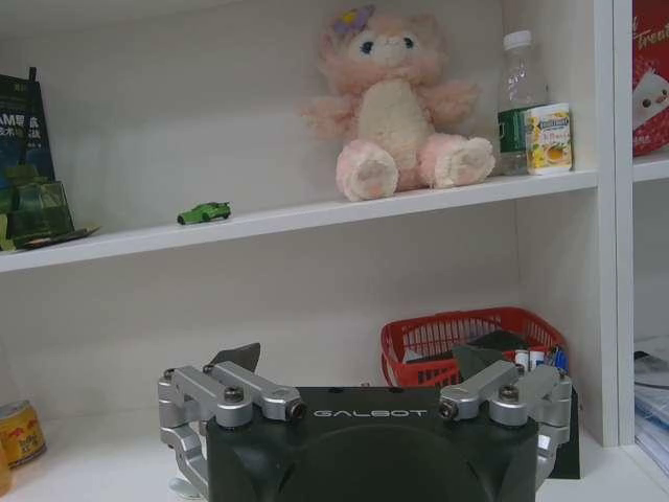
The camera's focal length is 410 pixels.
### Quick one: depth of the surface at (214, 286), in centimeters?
73.5

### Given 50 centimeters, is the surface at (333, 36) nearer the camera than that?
No.

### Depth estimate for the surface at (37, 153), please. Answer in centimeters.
67.3

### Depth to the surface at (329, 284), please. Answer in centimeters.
72.9

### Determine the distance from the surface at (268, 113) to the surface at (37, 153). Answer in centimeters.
38.8

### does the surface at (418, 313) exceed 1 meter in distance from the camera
No.

